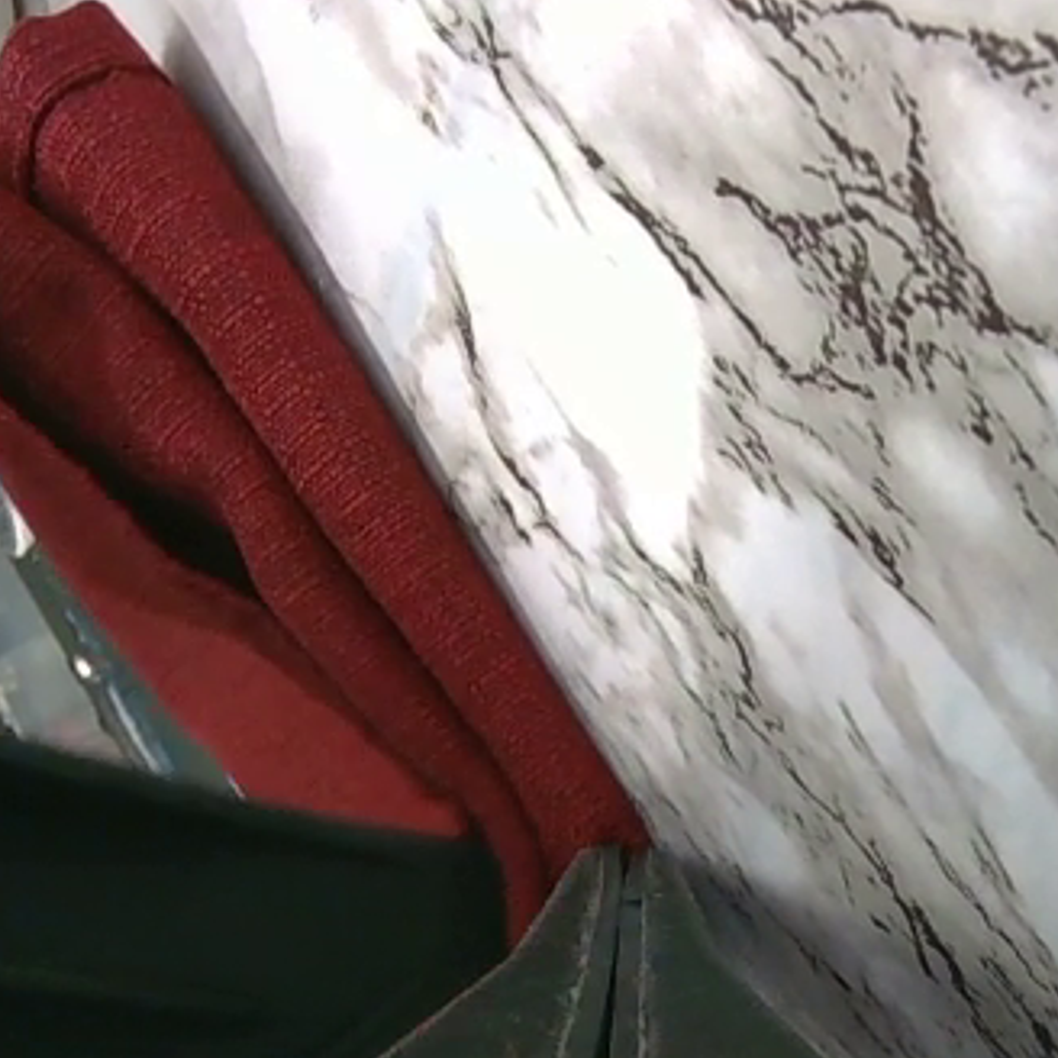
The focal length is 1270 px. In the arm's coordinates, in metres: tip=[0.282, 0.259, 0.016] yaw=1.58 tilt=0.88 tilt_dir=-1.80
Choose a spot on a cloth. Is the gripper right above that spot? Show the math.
Cloth: pixel (88, 295)
Spot straight below the gripper: (659, 862)
Gap right in the picture ≈ -0.084 m
Gap up in the picture ≈ 0.051 m
Picture right, in the arm's axes = (cos(yaw), sin(yaw)) = (cos(1.58), sin(1.58)) = (-0.009, 1.000)
Picture up, in the arm's axes = (-sin(yaw), cos(yaw)) = (-1.000, -0.009)
Move = gap right * picture right + gap up * picture up = -0.084 * (-0.009, 1.000) + 0.051 * (-1.000, -0.009) = (-0.050, -0.084) m
Target = tip + move = (0.282, 0.259) + (-0.050, -0.084) = (0.232, 0.175) m
Distance to move = sqrt((-0.050)^2 + (-0.084)^2) = 0.098 m
Lined up (within 0.02 m)? 0.098 >= 0.02, so no
